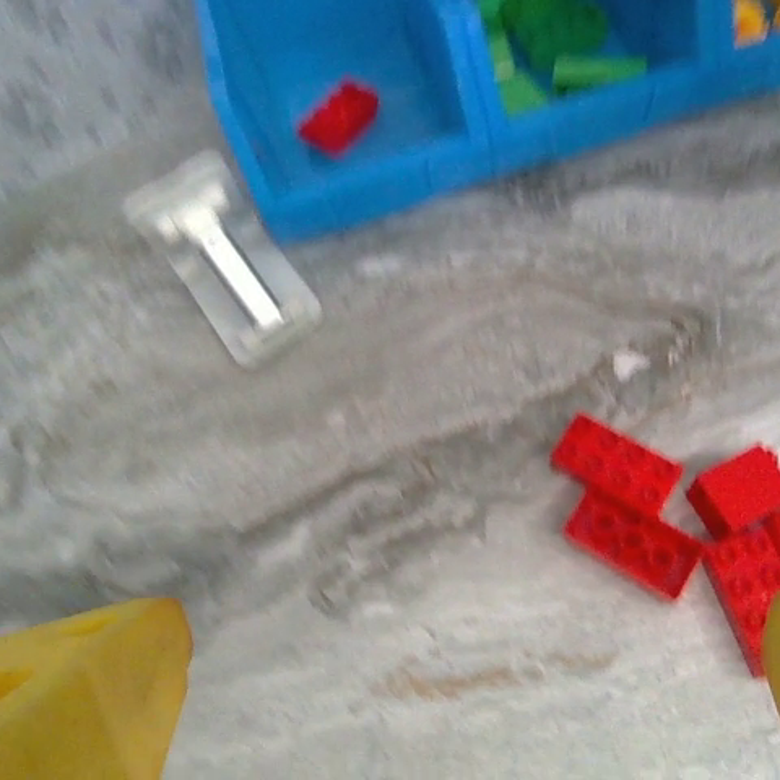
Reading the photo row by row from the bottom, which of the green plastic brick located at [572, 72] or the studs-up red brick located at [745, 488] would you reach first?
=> the studs-up red brick
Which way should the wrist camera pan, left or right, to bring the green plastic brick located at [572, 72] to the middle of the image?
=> right
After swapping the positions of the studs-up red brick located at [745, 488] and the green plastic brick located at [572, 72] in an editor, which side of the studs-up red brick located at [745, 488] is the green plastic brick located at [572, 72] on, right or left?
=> right
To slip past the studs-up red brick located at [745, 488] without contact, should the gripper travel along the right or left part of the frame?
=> left
